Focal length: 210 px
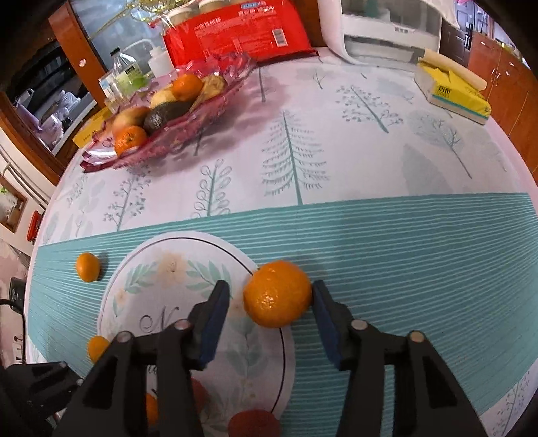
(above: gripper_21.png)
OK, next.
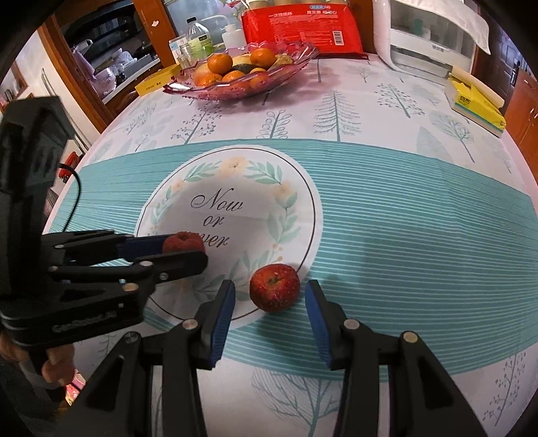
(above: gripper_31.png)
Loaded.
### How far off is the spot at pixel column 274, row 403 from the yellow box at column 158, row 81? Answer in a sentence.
I'd say 79.9 cm.

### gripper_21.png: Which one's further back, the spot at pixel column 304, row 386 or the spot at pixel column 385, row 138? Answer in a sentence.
The farther one is the spot at pixel column 385, row 138.

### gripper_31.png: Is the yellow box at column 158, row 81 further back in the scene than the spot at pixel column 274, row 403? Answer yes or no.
yes

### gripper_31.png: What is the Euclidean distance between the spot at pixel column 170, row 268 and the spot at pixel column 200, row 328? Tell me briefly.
~5.4 cm

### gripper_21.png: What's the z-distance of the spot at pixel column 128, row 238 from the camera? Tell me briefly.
Depth: 18.8 cm.

